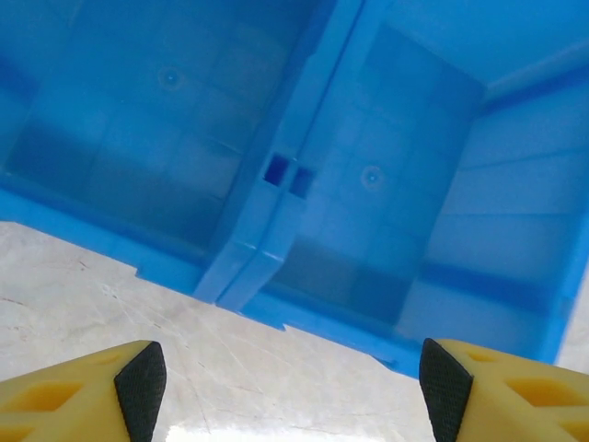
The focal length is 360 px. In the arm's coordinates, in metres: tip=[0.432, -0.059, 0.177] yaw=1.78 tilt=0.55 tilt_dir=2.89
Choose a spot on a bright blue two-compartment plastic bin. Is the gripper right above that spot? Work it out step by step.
Bright blue two-compartment plastic bin: at (277, 231)
Spot straight below the gripper: (246, 303)
Gap right in the image ≈ 0.007 m
Gap up in the image ≈ 0.032 m
Image right, in the arm's axes = (cos(yaw), sin(yaw)) = (cos(1.78), sin(1.78)) = (-0.208, 0.978)
Image up, in the arm's axes = (-sin(yaw), cos(yaw)) = (-0.978, -0.208)
Move = gap right · image right + gap up · image up = 0.007 · (-0.208, 0.978) + 0.032 · (-0.978, -0.208) = (-0.033, 0.000) m
Target = tip + move = (0.432, -0.059) + (-0.033, 0.000) = (0.399, -0.059) m
Distance to move = √((-0.033)² + 0.000²) = 0.033 m
Lined up (within 0.02 m)? 0.033 ≥ 0.02, so no
